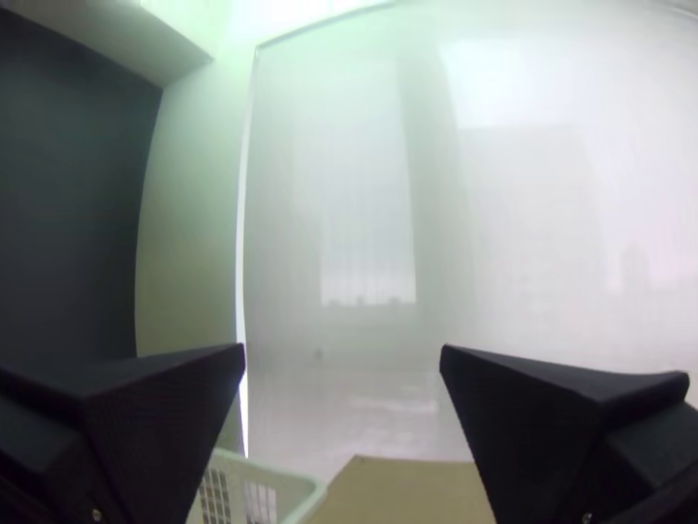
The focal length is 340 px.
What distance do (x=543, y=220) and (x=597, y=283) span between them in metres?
0.183

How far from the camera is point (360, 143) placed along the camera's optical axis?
0.808 meters

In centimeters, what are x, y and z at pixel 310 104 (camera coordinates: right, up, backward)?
(-10.8, 45.6, -88.7)

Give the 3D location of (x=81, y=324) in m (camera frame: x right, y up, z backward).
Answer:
(-0.937, -0.216, -0.884)

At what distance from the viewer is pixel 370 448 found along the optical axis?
689 millimetres

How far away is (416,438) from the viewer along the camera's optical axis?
2.154 feet

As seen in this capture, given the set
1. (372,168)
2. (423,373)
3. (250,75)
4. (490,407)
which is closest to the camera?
(490,407)

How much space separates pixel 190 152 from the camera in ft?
3.497

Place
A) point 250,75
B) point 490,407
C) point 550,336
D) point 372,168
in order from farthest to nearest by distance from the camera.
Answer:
1. point 250,75
2. point 372,168
3. point 550,336
4. point 490,407

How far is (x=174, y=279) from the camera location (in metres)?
1.016

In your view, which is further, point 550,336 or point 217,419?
point 550,336

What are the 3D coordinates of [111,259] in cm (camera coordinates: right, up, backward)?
(-88.9, 1.3, -102.3)

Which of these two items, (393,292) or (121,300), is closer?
(393,292)

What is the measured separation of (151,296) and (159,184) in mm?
427

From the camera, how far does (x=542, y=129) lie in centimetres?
64.1

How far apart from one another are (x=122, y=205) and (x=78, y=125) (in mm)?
381

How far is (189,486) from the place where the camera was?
0.211ft

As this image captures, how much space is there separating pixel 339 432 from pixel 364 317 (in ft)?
0.939

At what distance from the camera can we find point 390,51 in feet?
2.678

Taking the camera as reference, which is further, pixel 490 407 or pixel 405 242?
pixel 405 242

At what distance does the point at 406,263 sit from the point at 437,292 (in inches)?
3.69

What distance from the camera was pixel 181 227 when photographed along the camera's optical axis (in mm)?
1030

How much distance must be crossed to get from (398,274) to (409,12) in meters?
0.807
